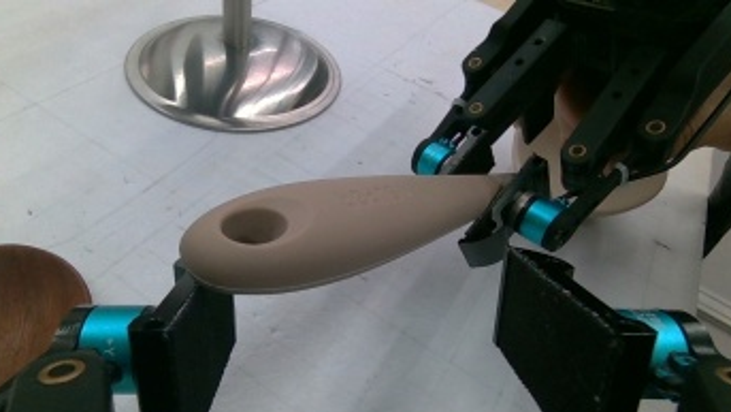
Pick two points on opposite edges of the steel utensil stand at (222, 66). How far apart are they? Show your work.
True span ≈ 14.7 cm
Edge pixels: (124, 66), (335, 66)
Span in pixels = 335 − 124 = 211 px
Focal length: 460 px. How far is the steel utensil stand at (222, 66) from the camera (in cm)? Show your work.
Depth = focal length × true span ÷ span in pixels = 460 × 14.7 ÷ 211 = 32.0 cm
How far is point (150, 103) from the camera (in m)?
0.29
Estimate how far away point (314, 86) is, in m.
0.32
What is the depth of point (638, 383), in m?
0.07
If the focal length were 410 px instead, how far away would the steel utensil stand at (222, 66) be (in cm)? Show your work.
Depth = focal length × true span ÷ span in pixels = 410 × 14.7 ÷ 211 = 28.6 cm
